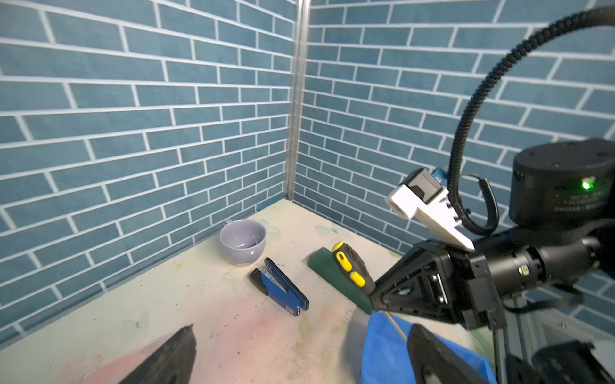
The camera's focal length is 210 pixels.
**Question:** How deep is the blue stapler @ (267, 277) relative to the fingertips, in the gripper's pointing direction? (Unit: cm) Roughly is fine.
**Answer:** Along where the gripper points, the separation between its tips and the blue stapler @ (267, 277) is 32 cm.

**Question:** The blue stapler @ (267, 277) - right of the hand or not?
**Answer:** No

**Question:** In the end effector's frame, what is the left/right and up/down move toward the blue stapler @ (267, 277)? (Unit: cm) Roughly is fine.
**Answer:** The alignment correction needed for the blue stapler @ (267, 277) in the tool frame is 7 cm to the left and 28 cm down.

